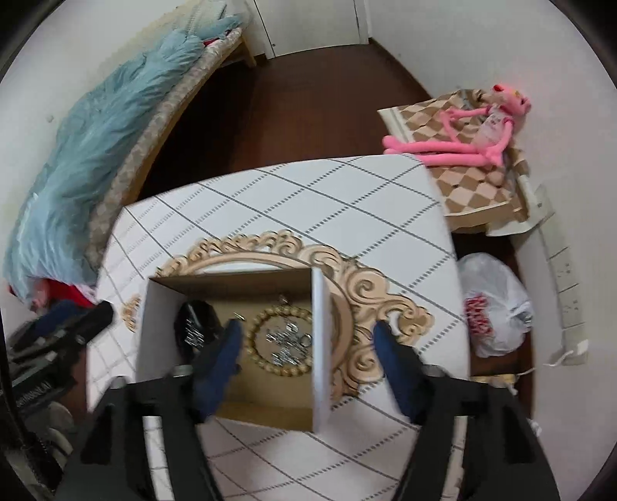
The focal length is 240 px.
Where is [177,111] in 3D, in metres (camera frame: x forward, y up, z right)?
(0.687, 0.585, -0.503)

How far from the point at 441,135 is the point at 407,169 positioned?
0.46m

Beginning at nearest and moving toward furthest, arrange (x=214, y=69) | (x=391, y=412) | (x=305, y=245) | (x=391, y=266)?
1. (x=391, y=412)
2. (x=391, y=266)
3. (x=305, y=245)
4. (x=214, y=69)

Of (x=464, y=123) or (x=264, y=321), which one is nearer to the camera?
(x=264, y=321)

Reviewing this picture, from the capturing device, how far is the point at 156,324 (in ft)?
0.68

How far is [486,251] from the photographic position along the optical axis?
57.5cm

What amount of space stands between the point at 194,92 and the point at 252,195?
942 millimetres

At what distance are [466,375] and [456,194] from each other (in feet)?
1.55

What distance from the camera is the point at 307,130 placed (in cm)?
99.9

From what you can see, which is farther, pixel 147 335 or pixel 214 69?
pixel 214 69

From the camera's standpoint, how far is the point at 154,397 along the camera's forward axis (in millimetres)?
60

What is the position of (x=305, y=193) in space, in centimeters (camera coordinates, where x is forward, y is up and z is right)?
(28.8, 8.5, -0.1)

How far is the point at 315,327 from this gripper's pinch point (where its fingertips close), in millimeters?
27

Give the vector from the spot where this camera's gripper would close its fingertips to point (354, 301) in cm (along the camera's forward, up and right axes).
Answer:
(9.8, -0.3, 4.6)

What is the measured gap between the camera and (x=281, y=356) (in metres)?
0.22

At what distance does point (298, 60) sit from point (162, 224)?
1935 mm

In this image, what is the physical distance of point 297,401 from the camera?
0.20 meters

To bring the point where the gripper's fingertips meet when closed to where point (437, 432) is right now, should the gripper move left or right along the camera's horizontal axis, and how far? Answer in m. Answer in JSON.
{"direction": "right", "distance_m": 0.034}

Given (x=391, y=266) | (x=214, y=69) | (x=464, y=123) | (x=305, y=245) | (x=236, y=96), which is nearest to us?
(x=391, y=266)

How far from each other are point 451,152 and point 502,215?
0.22 meters

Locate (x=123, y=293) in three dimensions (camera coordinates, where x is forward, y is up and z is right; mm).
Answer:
(300, -51, -296)

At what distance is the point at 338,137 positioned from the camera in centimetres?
94.5

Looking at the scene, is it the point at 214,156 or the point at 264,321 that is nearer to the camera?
the point at 264,321

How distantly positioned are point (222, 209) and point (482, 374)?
75.5 cm

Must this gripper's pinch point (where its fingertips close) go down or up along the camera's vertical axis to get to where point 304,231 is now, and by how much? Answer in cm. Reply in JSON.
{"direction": "up", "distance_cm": 7.1}

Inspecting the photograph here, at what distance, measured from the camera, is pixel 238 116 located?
1.18 metres

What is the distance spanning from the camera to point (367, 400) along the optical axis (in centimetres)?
18.9
